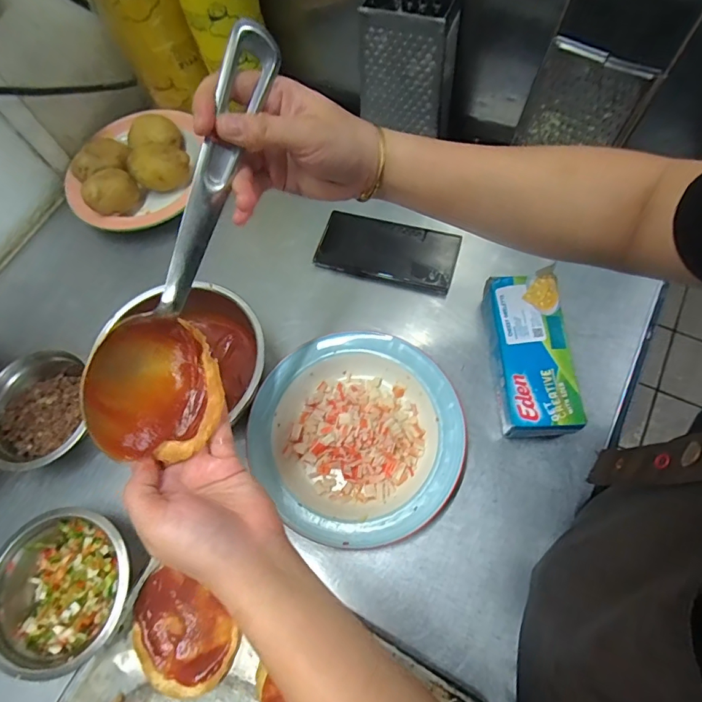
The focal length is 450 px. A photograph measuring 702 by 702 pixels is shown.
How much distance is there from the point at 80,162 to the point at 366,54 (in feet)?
1.252

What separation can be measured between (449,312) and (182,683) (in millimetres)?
441

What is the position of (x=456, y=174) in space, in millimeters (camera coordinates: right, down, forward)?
(76, -127, 326)

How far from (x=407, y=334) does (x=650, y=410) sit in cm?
111.3

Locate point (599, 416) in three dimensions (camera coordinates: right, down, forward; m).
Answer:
(0.254, 0.067, 0.461)

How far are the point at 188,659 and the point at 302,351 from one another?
0.985ft

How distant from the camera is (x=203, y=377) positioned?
12.37 inches

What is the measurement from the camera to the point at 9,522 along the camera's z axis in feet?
1.560

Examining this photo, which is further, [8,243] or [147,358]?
[8,243]

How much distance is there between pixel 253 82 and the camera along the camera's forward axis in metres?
0.289

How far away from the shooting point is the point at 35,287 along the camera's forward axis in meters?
0.575

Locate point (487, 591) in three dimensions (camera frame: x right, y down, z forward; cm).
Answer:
(12.3, 21.8, 40.9)

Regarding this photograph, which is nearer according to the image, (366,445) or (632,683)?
(632,683)

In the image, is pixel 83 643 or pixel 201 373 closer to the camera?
pixel 201 373

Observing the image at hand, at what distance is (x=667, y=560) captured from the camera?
0.690ft

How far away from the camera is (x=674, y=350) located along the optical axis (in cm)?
127.1

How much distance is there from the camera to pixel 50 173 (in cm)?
61.7

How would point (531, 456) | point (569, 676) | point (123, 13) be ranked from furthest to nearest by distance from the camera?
point (123, 13) → point (531, 456) → point (569, 676)

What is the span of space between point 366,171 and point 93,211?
0.429 meters

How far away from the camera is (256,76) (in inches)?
11.38

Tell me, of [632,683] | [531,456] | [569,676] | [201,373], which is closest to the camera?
[632,683]

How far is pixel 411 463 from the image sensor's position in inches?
17.59

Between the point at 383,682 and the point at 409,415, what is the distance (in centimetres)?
24.8
